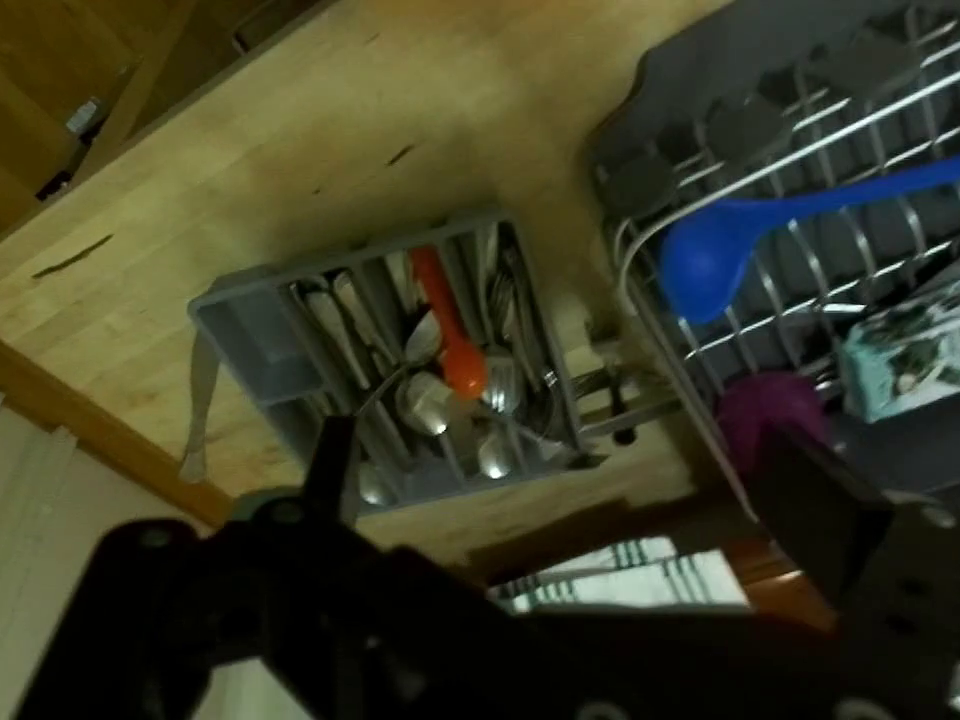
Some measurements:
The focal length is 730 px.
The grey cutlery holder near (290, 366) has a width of twenty-five centimetres.
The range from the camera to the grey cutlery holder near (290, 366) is sixty-three centimetres.
